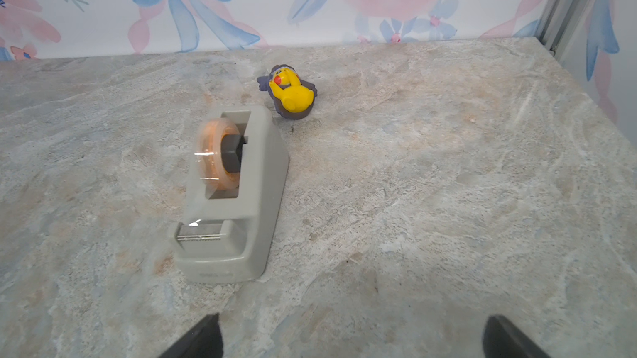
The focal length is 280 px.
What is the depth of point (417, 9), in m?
0.391
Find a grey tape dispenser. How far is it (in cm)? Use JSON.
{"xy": [231, 199], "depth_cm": 18.4}
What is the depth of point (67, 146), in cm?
27.7
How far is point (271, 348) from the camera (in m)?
0.162
